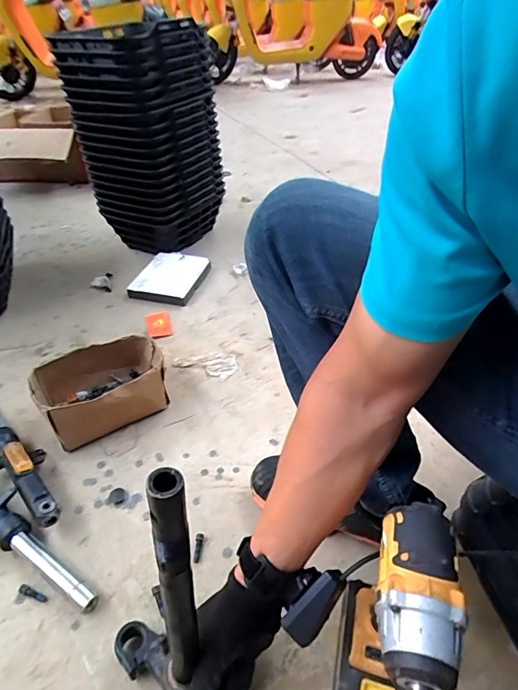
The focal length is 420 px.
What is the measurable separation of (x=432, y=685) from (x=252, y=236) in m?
0.364

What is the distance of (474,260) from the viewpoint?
0.770 feet

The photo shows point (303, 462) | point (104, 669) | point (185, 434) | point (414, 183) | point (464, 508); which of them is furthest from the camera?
point (185, 434)

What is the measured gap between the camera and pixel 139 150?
1.006 metres

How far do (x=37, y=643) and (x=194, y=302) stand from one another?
710 millimetres

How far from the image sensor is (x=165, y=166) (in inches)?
41.42

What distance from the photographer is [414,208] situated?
9.39 inches

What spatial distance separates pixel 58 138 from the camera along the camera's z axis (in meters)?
1.586

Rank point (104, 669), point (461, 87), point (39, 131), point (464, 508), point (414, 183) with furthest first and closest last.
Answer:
1. point (39, 131)
2. point (464, 508)
3. point (104, 669)
4. point (414, 183)
5. point (461, 87)

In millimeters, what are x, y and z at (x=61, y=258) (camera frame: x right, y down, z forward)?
(-581, -255, 1236)

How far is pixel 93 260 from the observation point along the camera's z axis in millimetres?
1228

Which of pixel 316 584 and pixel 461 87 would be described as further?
pixel 316 584

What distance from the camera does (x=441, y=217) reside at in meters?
0.225

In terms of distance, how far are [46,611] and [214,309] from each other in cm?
65.9

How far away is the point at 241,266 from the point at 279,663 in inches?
35.03

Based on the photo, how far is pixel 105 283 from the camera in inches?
43.28

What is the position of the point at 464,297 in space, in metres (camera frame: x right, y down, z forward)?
(0.124, -0.029, 0.253)

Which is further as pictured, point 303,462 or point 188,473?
point 188,473

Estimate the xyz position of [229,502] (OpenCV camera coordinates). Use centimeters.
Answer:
(-4.5, 23.9, 63.7)

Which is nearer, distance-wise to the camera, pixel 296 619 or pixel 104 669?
pixel 296 619

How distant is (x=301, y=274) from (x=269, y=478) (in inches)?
13.73

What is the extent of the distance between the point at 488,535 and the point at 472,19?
0.539 m

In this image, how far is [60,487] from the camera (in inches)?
26.02
